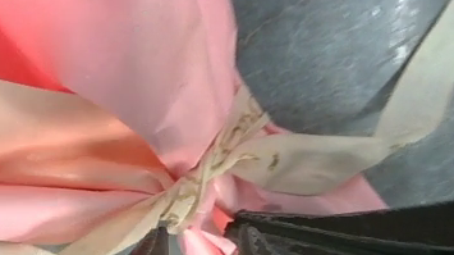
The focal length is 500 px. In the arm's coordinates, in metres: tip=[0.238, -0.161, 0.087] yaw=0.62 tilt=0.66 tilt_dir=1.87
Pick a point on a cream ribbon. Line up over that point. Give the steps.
Cream ribbon: pixel (293, 163)
Where the gripper would land: (184, 212)
Offset right in the image ≈ 0.040 m
Offset up in the image ≈ 0.015 m
Image right, in the arm's axes = (cos(yaw), sin(yaw)) = (cos(0.62), sin(0.62)) = (0.814, 0.581)
Image up, in the arm's axes = (-sin(yaw), cos(yaw)) = (-0.581, 0.814)
Move = offset right × image right + offset up × image up = 0.040 × (0.814, 0.581) + 0.015 × (-0.581, 0.814) = (0.024, 0.035) m
Target = tip + move = (0.238, -0.161) + (0.024, 0.035) = (0.262, -0.126) m
Distance to move = √(0.024² + 0.035²) = 0.042 m
Lined up to begin with (within 0.02 m)? 0.042 ≥ 0.02, so no
